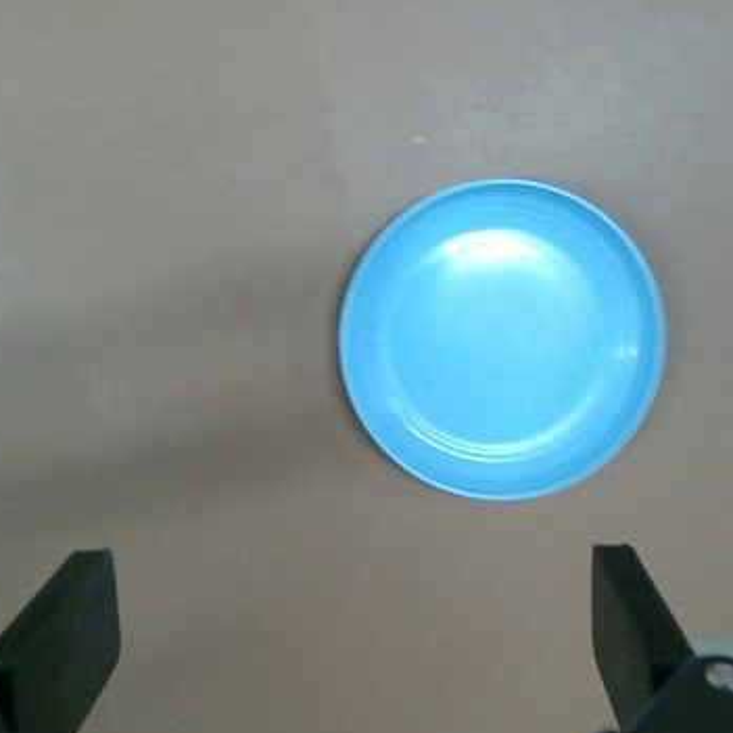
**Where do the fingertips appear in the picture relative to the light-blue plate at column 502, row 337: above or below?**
below

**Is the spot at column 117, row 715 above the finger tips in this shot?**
no

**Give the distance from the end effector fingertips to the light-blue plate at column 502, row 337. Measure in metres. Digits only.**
0.352

